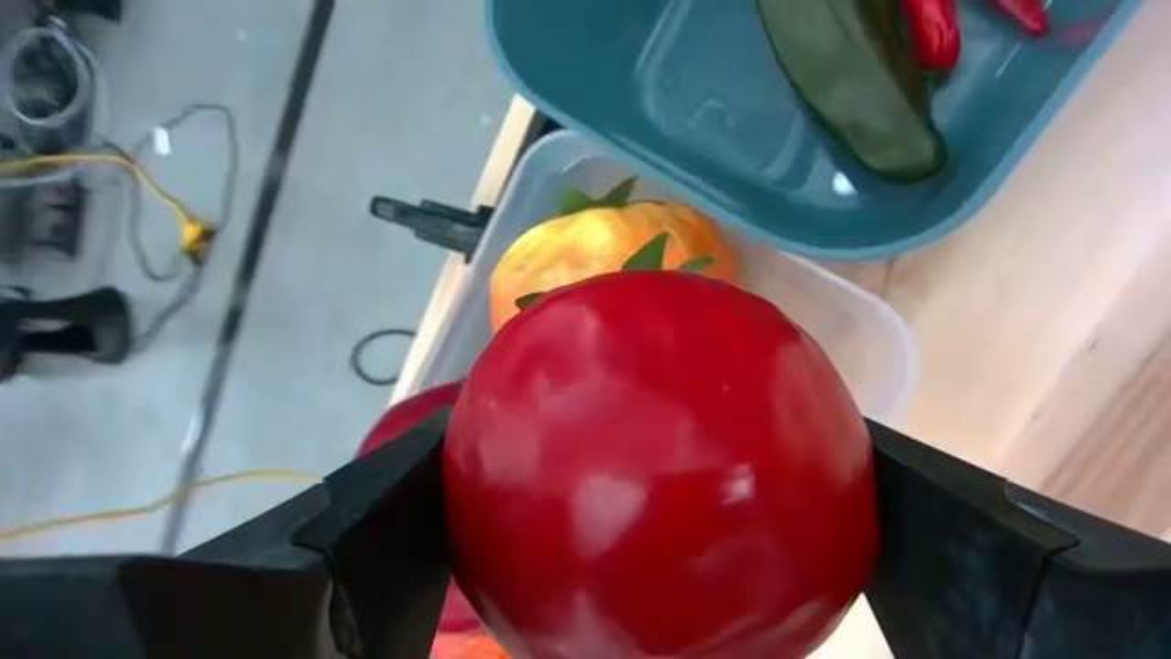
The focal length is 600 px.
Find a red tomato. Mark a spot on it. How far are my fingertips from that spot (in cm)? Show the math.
Where the fingertips would meet: pixel (646, 439), depth ≈ 11.0 cm
Red tomato: pixel (661, 465), depth ≈ 6.8 cm
Forward = object depth - fingertip depth = 6.8 - 11.0 = -4.2 cm
Right of the fingertips ≈ -0.2 cm
Down from the fingertips ≈ -0.4 cm
Distance = √(forward² + right² + down²) = √((-4.2)² + (-0.2)² + (-0.4)²) = 4.2 cm
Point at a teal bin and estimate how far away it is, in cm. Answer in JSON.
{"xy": [734, 156], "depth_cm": 21.3}
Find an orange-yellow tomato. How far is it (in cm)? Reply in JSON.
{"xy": [613, 248], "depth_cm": 16.2}
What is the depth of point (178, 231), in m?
1.661
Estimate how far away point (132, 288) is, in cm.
175.9
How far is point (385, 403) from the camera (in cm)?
135.1
